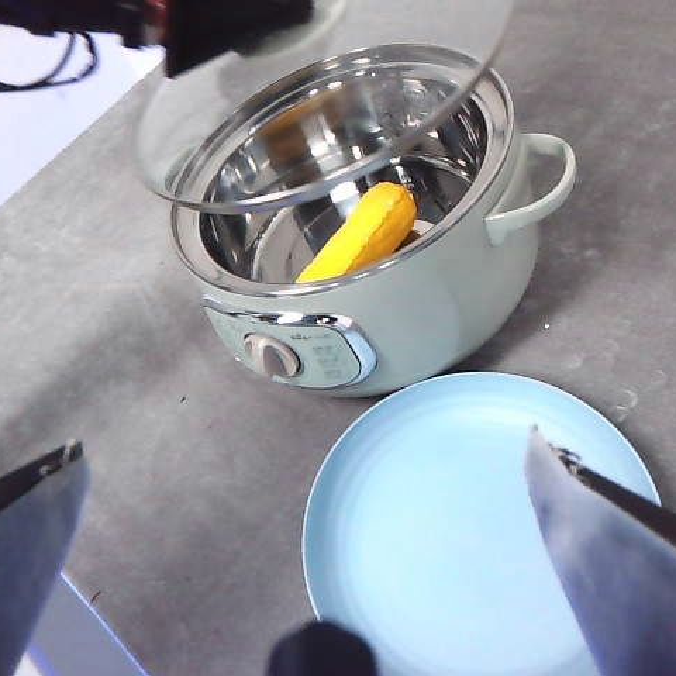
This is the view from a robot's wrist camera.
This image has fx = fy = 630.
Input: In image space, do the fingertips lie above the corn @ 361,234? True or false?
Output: False.
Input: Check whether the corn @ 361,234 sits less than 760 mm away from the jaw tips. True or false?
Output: True.
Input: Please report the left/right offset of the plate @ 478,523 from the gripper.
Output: Maybe 97 mm to the right.
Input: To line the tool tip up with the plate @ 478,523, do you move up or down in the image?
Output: It has to go down to point at the plate @ 478,523.
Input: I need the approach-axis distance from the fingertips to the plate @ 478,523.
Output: About 205 mm along the axis.
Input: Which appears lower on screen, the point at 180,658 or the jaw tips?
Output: The point at 180,658 is lower in the shot.
